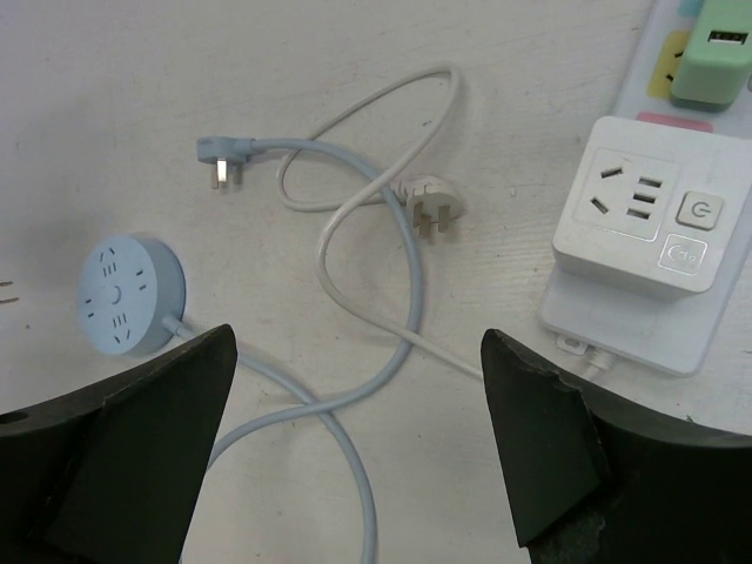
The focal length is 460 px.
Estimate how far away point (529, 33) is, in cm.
28.6
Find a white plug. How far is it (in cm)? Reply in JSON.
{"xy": [653, 232], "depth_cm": 17.2}
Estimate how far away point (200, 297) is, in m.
0.379
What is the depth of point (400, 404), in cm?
30.2
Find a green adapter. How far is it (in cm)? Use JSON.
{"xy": [713, 71], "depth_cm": 18.7}
